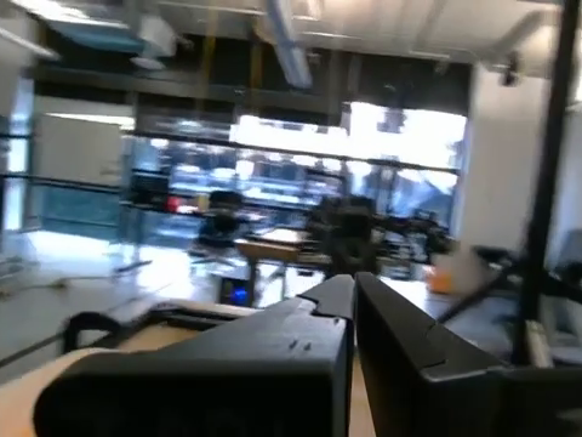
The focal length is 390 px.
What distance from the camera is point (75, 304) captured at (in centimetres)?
326.8

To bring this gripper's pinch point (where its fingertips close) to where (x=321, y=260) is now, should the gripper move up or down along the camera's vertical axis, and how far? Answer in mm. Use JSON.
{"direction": "down", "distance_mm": 49}

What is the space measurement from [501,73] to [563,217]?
1883mm

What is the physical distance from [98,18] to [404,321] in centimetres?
484.7

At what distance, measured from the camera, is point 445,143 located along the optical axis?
4.606m

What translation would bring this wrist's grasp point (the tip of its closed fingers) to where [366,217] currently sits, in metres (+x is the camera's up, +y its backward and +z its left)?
(0.021, -0.542, -0.110)

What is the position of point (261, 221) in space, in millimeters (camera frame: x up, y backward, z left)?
(-34, -4179, 305)

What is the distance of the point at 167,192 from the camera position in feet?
14.211

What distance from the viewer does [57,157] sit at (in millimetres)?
4690

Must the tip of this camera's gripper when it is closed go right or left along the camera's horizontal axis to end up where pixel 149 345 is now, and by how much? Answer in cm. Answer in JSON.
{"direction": "left", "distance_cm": 26.4}

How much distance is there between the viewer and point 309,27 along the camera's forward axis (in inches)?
161.72

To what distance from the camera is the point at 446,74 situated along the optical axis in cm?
453.5

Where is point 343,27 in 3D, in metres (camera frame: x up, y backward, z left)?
(1.969, -4.025, -0.549)

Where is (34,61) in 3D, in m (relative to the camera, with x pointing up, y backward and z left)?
(1.792, -4.661, 2.919)

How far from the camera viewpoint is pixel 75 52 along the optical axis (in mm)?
4629

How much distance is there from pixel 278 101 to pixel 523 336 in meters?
4.213

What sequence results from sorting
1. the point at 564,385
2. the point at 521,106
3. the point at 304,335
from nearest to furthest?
the point at 564,385 → the point at 304,335 → the point at 521,106

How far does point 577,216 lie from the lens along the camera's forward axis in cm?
388.7

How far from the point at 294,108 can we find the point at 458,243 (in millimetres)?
2555

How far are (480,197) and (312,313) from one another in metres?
5.131

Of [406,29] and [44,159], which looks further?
[44,159]

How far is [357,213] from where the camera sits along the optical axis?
2.183 ft

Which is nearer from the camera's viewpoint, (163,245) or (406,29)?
(406,29)

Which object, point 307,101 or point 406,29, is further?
point 307,101

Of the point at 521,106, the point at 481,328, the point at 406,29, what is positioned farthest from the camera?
the point at 521,106

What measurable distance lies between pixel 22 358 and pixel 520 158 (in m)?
5.131

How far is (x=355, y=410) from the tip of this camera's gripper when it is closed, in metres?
0.514
